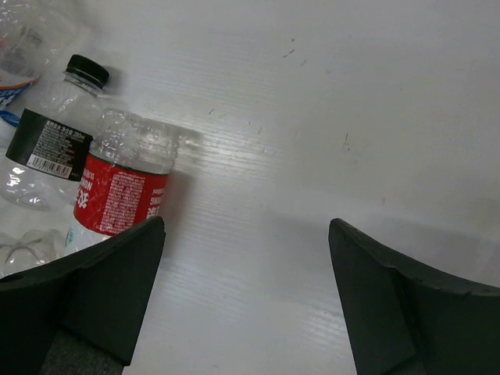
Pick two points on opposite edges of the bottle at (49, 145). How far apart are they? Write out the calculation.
Real span ~ 13.5 cm
Edges: (30, 207), (78, 54)
Apparent span = sqrt((78 - 30)**2 + (207 - 54)**2) = 160 px
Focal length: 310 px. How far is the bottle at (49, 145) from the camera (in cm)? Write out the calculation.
Depth = focal length * real span / apparent span = 310 * 13.5 / 160 = 26.2 cm
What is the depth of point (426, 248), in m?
0.23
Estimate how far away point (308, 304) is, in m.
0.25
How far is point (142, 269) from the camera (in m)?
0.12
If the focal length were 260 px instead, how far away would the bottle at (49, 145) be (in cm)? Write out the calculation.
Depth = focal length * real span / apparent span = 260 * 13.5 / 160 = 21.9 cm
